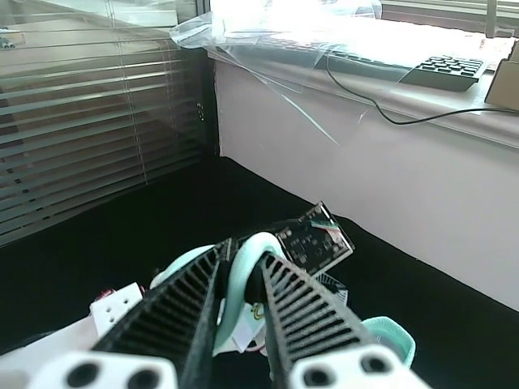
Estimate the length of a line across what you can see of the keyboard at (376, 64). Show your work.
Actual size ≈ 36.7 cm
Edge pixels: (240, 49), (480, 77)
Apparent size = √((480 - 240)² + (77 - 49)²) = 242 px
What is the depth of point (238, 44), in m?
0.629
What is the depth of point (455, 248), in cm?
55.0
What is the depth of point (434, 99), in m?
0.475
